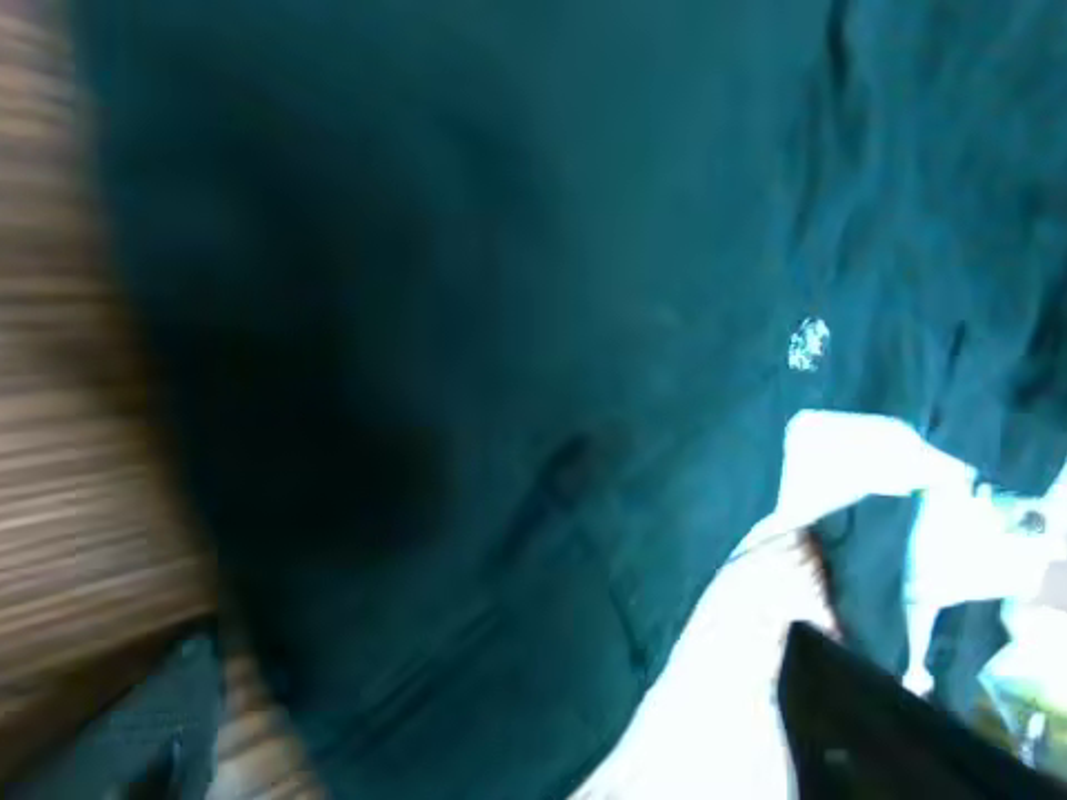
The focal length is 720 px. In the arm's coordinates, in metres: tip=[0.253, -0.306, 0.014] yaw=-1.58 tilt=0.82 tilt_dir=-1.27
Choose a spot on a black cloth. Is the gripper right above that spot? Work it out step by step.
Black cloth: at (525, 334)
Spot straight below the gripper: (360, 578)
Offset right in the image ≈ 0.041 m
Offset up in the image ≈ 0.035 m
Image right, in the arm's axes = (cos(yaw), sin(yaw)) = (cos(-1.58), sin(-1.58)) = (-0.009, -1.000)
Image up, in the arm's axes = (-sin(yaw), cos(yaw)) = (1.000, -0.009)
Move = offset right * image right + offset up * image up = 0.041 * (-0.009, -1.000) + 0.035 * (1.000, -0.009) = (0.035, -0.041) m
New position = tip + move = (0.253, -0.306) + (0.035, -0.041) = (0.288, -0.347) m
Length of the move = sqrt(0.035^2 + (-0.041)^2) = 0.054 m
Lined up (within 0.02 m)? 0.054 >= 0.02, so no
